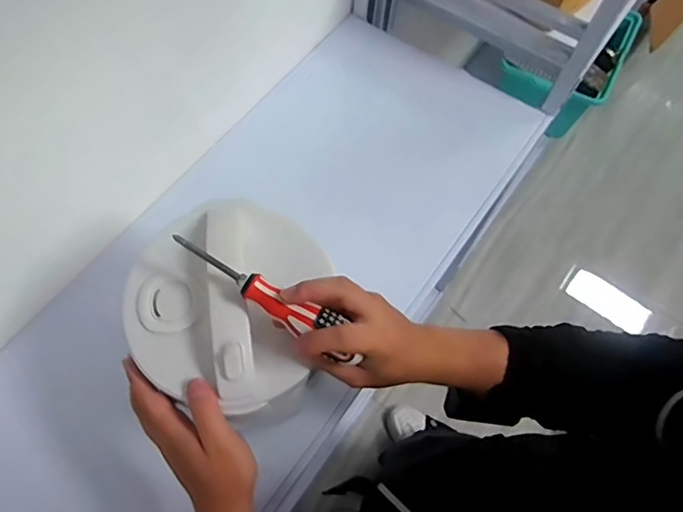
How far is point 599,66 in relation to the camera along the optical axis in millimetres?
1615

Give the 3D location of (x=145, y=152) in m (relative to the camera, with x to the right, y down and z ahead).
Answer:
(-0.348, -0.183, 0.874)

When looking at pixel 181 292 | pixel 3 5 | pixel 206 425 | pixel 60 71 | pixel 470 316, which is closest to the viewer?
pixel 206 425

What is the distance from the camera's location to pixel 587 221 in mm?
2092

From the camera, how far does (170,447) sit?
43.1 cm

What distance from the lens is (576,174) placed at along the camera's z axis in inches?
79.30

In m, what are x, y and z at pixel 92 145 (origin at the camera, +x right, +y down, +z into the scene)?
(-0.416, -0.184, 0.818)

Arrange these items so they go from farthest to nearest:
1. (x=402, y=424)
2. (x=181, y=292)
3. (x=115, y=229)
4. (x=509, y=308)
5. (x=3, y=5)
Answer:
(x=509, y=308) > (x=402, y=424) > (x=115, y=229) > (x=3, y=5) > (x=181, y=292)

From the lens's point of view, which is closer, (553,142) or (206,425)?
(206,425)

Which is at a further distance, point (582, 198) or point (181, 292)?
point (582, 198)

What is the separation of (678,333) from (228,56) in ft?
7.09

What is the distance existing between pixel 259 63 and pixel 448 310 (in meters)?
1.05

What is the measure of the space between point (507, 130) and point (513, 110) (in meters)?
0.04

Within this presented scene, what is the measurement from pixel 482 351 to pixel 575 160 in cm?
176.7

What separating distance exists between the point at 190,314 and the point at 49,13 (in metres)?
0.56

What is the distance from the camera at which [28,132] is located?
755 mm

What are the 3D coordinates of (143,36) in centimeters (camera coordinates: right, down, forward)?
(-31.8, -35.2, 79.2)

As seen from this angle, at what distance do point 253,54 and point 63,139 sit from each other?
343 millimetres

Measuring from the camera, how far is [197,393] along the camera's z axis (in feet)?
1.38

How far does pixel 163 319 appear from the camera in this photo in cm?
45.3

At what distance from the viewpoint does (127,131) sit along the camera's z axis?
843mm

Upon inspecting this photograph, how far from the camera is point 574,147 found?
1.96 m
